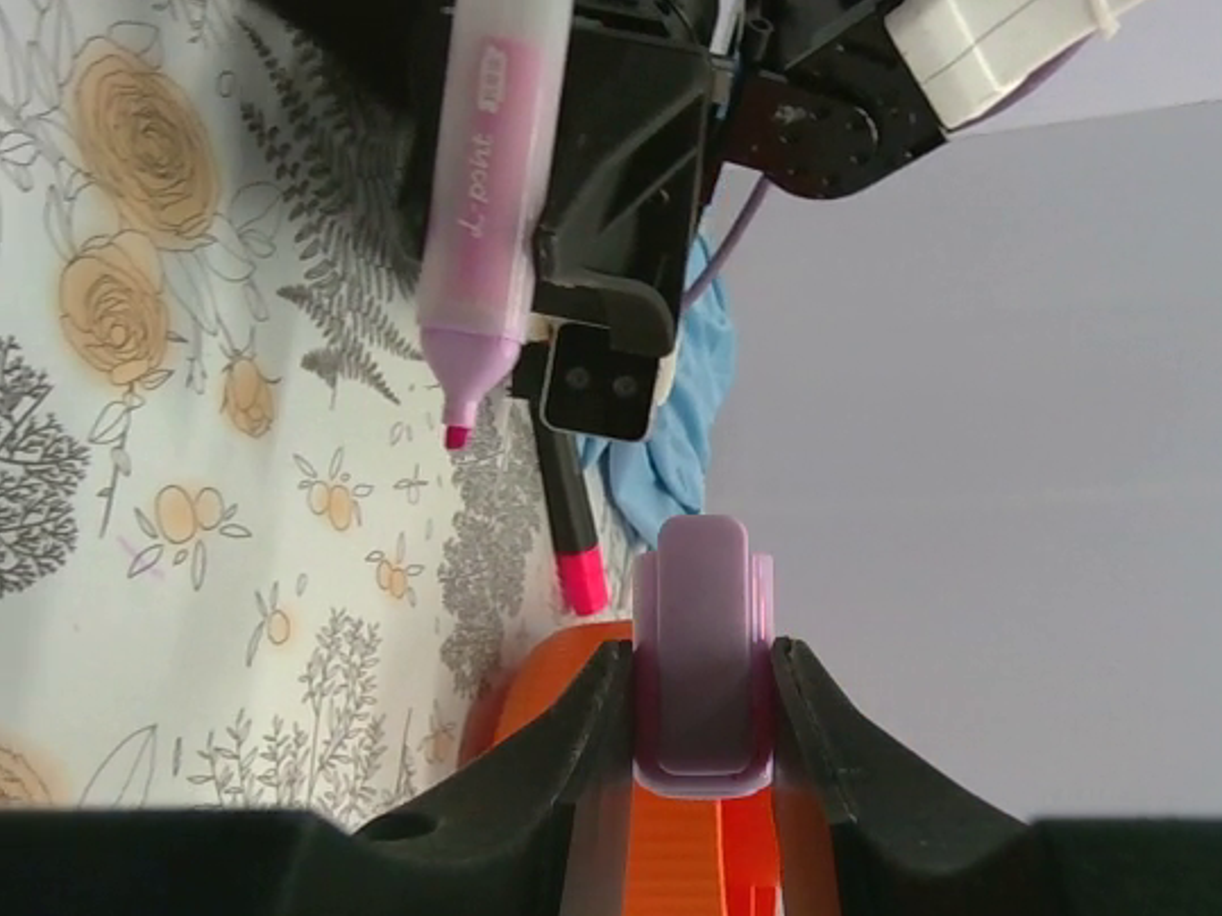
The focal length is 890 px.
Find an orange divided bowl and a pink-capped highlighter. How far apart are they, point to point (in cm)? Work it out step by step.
Orange divided bowl: at (699, 912), depth ~ 27.9 cm
Pink-capped highlighter: at (508, 32), depth ~ 18.1 cm
Gap in the image plane ~ 22.4 cm
Depth gap = 27.9 - 18.1 = 9.8 cm
Straight-line distance = sqrt(gap in the image plane**2 + depth gap**2) = sqrt(22.4**2 + 9.8**2) = 24.4 cm
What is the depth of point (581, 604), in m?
0.424
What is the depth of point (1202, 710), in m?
0.667
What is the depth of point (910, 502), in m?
0.771
